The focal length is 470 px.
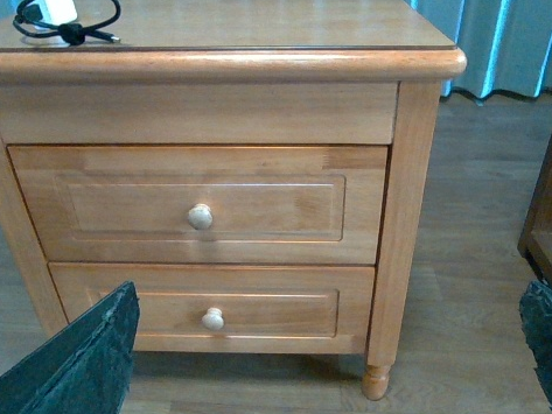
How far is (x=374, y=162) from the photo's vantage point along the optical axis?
1.453ft

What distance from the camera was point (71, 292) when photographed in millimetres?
552

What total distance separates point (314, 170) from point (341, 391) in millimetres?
372

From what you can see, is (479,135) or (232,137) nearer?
(232,137)

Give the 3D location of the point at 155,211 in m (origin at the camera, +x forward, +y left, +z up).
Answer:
(0.482, 0.124, -0.005)

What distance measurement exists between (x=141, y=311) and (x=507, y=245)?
2.366 feet

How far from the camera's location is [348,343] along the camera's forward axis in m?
0.592

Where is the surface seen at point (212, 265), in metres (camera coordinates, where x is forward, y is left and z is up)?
(0.522, 0.070, -0.065)

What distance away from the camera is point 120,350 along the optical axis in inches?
3.65

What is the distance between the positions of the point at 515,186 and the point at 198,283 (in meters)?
0.895

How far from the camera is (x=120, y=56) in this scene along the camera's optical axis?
1.279ft

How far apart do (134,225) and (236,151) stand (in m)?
0.143

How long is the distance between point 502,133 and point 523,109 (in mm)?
236

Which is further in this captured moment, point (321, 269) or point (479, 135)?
point (479, 135)

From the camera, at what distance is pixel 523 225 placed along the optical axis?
0.903 metres

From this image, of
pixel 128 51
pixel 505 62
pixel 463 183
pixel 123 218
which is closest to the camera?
pixel 128 51

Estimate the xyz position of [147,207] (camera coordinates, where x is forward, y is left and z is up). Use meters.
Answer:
(0.479, 0.132, 0.000)

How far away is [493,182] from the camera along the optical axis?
3.698ft

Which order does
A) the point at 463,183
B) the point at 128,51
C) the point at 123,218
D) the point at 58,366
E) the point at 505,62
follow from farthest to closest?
the point at 505,62
the point at 463,183
the point at 123,218
the point at 128,51
the point at 58,366

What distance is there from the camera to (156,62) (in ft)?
1.272

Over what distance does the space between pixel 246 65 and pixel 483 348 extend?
58.6 cm

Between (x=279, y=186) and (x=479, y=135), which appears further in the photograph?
(x=479, y=135)

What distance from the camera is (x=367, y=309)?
555mm
